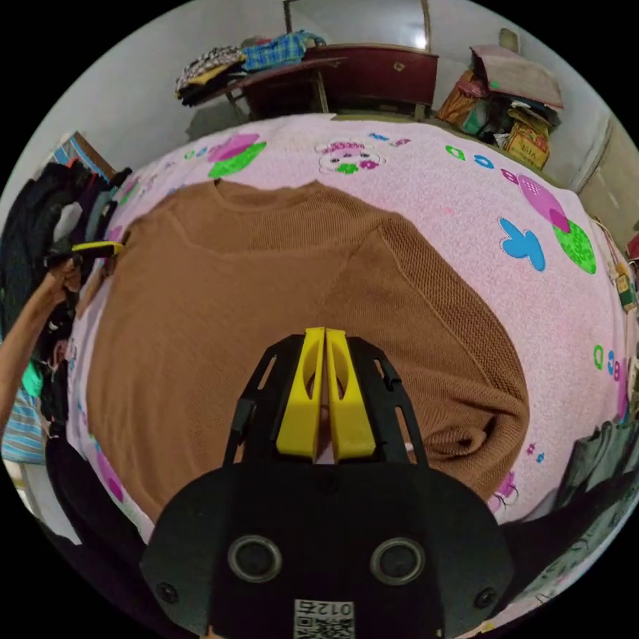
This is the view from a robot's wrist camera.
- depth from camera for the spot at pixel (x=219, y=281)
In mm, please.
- Approximately 206 millimetres.
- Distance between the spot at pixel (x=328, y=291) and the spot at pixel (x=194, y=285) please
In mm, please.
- Looks like 162 millimetres.
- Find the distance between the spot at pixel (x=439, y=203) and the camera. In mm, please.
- Depth: 197 millimetres.
